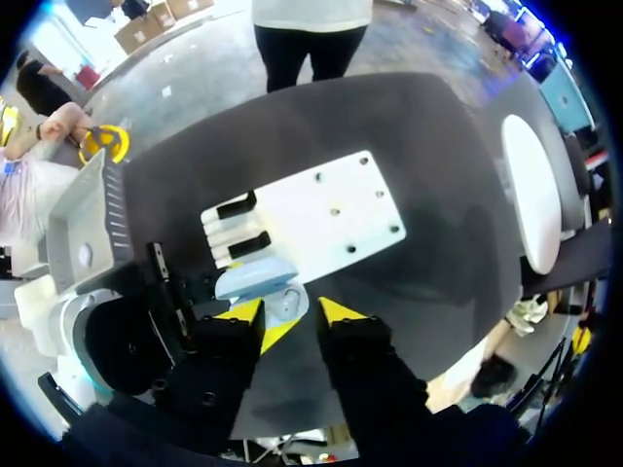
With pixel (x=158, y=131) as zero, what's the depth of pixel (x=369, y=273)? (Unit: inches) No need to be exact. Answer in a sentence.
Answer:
My estimate is -32 inches.
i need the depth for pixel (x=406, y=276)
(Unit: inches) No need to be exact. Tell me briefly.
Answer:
Close to 12 inches.
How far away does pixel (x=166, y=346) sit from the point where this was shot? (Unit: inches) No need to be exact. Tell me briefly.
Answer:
Around 5 inches.
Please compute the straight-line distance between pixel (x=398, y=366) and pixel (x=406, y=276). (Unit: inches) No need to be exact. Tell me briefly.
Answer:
Around 11 inches, point to point.
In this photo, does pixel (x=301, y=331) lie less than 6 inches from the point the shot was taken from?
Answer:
Nope.
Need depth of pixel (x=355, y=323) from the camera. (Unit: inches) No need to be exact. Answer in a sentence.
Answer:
Pixel (x=355, y=323) sits about 4 inches away.
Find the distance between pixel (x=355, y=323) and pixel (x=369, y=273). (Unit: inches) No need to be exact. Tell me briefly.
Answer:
Looks like 9 inches.
